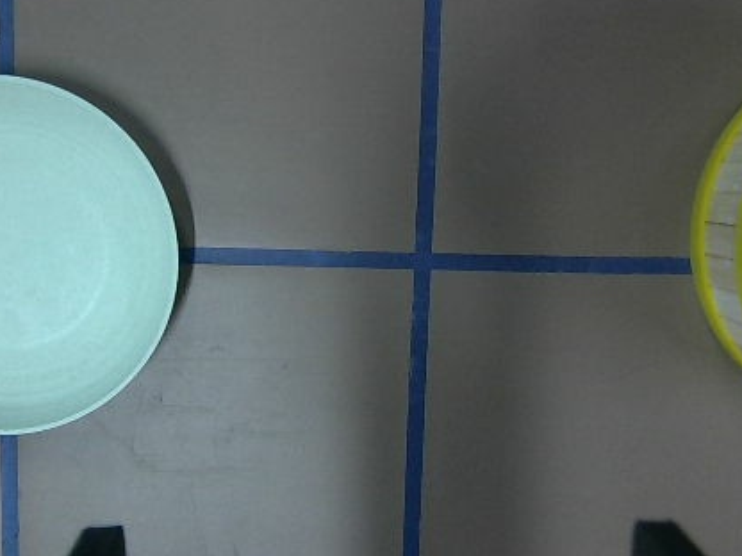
How far to go forward till I'm level with the empty pale green plate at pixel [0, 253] (centimeters)? Number only.
32.6
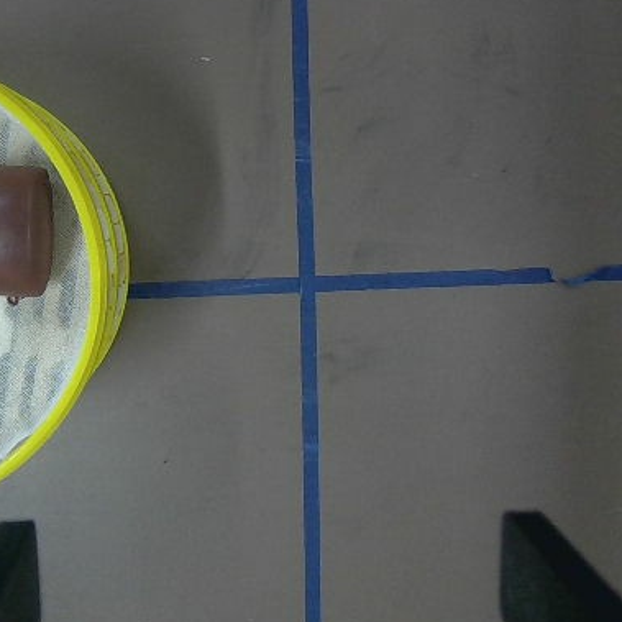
How far to go forward till I'm level with the dark reddish-brown bun (centimeters)? Number only.
19.2
